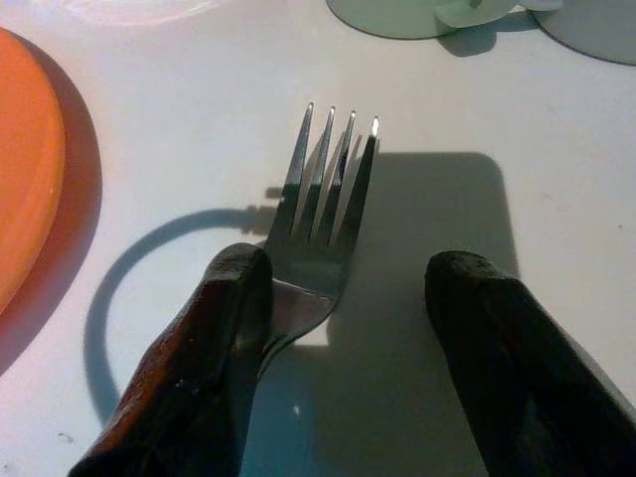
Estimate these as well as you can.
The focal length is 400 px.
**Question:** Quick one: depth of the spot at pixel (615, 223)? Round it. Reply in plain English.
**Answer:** As far as I can tell, the spot at pixel (615, 223) is 4 inches from the camera.

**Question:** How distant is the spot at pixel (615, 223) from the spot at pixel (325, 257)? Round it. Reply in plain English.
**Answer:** Taking depth into account, the spot at pixel (325, 257) and the spot at pixel (615, 223) are 3 inches apart.

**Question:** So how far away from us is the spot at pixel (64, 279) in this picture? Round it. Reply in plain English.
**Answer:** Measured from the camera, the spot at pixel (64, 279) is 5 inches away.

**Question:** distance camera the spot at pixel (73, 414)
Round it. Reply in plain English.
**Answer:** The range from the camera to the spot at pixel (73, 414) is 4 inches.

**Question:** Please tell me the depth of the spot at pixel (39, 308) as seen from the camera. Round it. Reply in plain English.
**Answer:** The distance from the camera to the spot at pixel (39, 308) comes out to 4 inches.

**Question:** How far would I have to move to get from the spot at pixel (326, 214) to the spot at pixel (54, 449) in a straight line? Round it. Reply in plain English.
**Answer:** Measured point to point, the spot at pixel (326, 214) and the spot at pixel (54, 449) are 3 inches apart.

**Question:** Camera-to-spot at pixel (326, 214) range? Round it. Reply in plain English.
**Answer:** The camera sees the spot at pixel (326, 214) at a depth of 5 inches.

